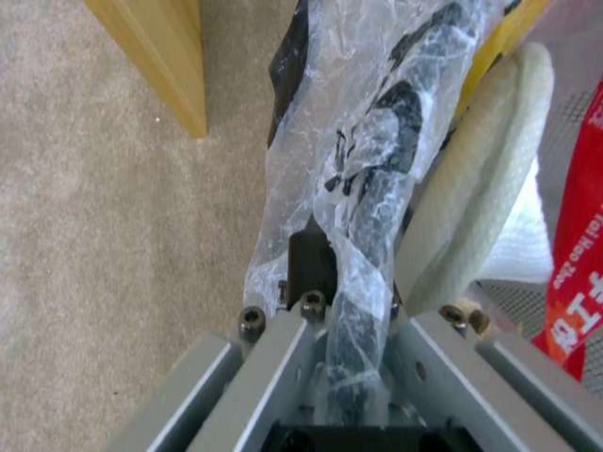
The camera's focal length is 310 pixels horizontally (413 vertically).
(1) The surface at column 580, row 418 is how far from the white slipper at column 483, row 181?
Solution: ~0.067 m
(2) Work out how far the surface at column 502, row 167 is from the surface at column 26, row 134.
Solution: ~0.701 m
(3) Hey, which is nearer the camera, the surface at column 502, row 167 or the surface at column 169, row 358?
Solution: the surface at column 502, row 167
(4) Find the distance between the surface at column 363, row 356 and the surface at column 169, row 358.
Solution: ~0.430 m
